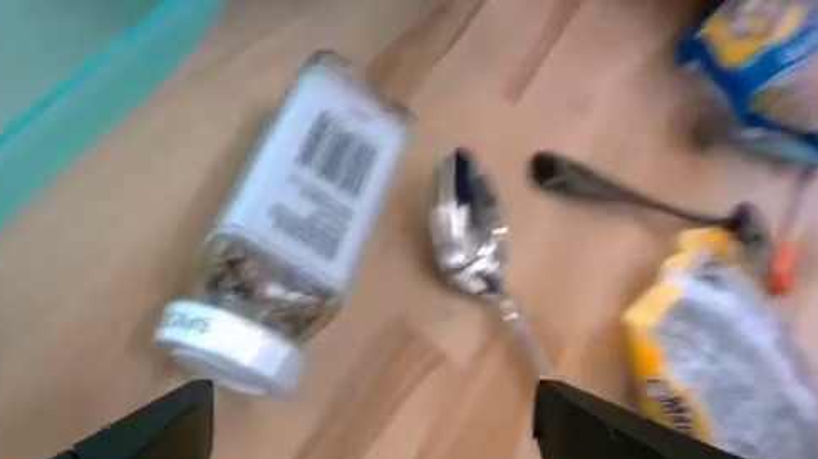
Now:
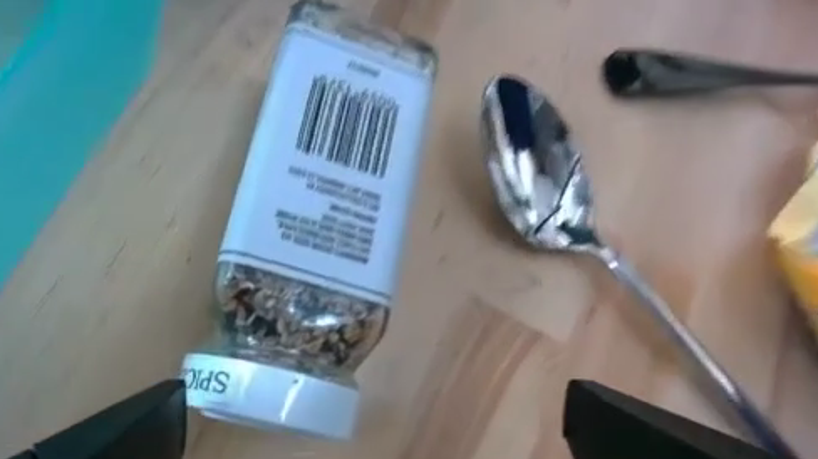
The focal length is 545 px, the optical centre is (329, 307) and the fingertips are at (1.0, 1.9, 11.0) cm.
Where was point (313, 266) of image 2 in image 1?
[296, 252]
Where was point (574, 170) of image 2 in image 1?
[495, 231]
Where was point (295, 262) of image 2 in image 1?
[283, 245]
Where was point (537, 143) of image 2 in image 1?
[474, 202]
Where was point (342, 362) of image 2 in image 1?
[299, 332]
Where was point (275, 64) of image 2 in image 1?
[292, 94]
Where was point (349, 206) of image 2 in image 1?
[330, 214]
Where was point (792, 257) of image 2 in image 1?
[635, 337]
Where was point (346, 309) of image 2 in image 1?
[313, 290]
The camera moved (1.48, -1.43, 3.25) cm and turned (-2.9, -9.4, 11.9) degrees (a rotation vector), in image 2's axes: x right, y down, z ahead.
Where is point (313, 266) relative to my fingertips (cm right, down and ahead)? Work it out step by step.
In image 1: (296, 252)
Lens distortion: small
Without the rotation = (296, 252) rotated by (2.9, 9.4, -11.9) degrees = (371, 223)
Parallax in x = 371 - 313 = 58 px
Pixels from centre = 371 - 329 = 42 px
Depth = (focal length * move right - pixels from centre * move ahead) / parallax = (545 * 1.48 - 42 * 3.25) / 58 = (806.6 - 136.5) / 58 = 670.1 / 58 = 11.6 cm
Right of the camera = (x - centre x) * depth / focal length = (313 - 329) * 11.6 / 545 = -0.3 cm
Down from the camera = (y - centre y) * depth / focal length = (266 - 307) * 11.6 / 545 = -0.9 cm
Offset = (right, down, depth) - fingertips = (-0.3, -0.9, 11.6) - (1.0, 1.9, 11.0) = (-1.3, -2.8, 0.6) cm
Between the fingers? no
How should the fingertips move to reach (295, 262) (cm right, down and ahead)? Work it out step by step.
In image 1: (283, 245)
Lens distortion: small
Without the rotation = (283, 245) rotated by (2.9, 9.4, -11.9) degrees = (357, 219)
Parallax in x = 357 - 295 = 62 px
Pixels from centre = 357 - 329 = 28 px
Depth = (focal length * move right - pixels from centre * move ahead) / parallax = (545 * 1.48 - 28 * 3.25) / 62 = (806.6 - 91) / 62 = 715.6 / 62 = 11.5 cm
Right of the camera = (x - centre x) * depth / focal length = (295 - 329) * 11.5 / 545 = -0.7 cm
Down from the camera = (y - centre y) * depth / focal length = (262 - 307) * 11.5 / 545 = -0.9 cm
Offset = (right, down, depth) - fingertips = (-0.7, -0.9, 11.5) - (1.0, 1.9, 11.0) = (-1.7, -2.8, 0.5) cm
Between the fingers? no
